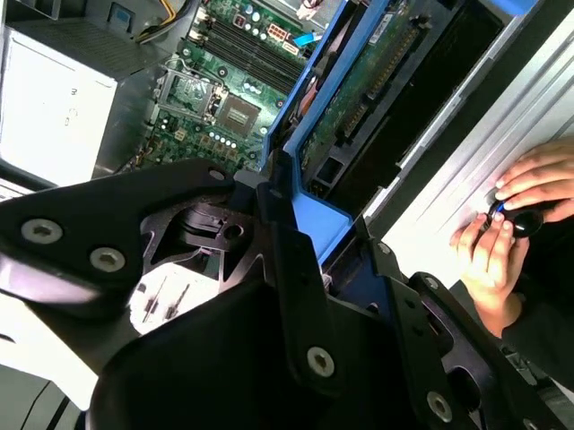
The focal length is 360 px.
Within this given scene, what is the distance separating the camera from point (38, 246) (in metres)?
0.064

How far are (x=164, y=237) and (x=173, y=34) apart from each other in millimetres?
367

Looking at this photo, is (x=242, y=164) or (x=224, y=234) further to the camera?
(x=242, y=164)

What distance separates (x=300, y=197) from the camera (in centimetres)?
13.2

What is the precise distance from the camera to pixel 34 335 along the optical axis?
6.6 cm

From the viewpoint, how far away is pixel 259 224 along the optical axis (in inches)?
4.14

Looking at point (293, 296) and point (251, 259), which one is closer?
point (293, 296)

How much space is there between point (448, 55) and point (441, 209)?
1.442ft

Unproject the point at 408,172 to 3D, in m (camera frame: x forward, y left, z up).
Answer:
(0.295, -0.102, 0.034)

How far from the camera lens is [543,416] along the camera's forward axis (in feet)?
0.283

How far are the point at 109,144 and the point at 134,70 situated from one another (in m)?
0.071

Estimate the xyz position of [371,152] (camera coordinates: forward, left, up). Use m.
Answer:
(0.131, -0.032, 0.022)

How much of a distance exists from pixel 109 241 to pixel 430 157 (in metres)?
0.268

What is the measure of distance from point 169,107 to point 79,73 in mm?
142

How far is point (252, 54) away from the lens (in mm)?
386

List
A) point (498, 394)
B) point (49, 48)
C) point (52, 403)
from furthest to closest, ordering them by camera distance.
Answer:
point (52, 403)
point (49, 48)
point (498, 394)

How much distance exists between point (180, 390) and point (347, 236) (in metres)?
0.095

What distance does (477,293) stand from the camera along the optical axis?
1.798 feet

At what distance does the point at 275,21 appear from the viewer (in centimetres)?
37.3

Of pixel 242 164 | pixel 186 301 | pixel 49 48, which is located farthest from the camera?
pixel 186 301

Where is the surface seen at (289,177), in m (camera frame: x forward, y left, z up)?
(0.140, -0.001, 0.014)

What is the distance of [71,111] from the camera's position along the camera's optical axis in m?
0.285

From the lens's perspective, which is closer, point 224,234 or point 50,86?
point 224,234
